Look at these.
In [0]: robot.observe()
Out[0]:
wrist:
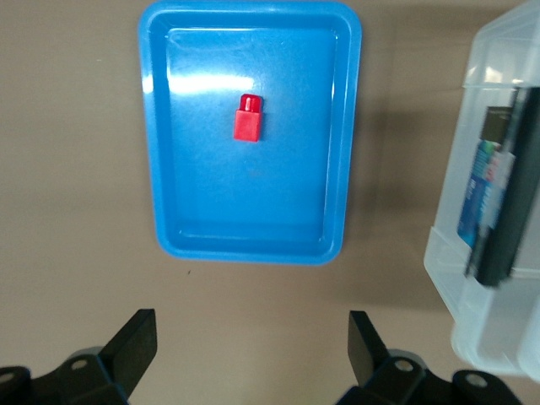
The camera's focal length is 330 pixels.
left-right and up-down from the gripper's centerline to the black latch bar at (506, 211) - 8.6in right; 1.8in up
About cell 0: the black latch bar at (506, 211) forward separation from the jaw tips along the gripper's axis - 5.0in
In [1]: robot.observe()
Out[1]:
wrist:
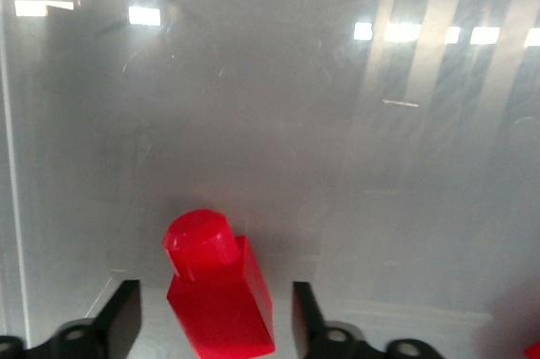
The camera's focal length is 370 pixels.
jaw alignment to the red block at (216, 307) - 0.1in right; 0.6in up
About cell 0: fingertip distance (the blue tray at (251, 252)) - 12.2in
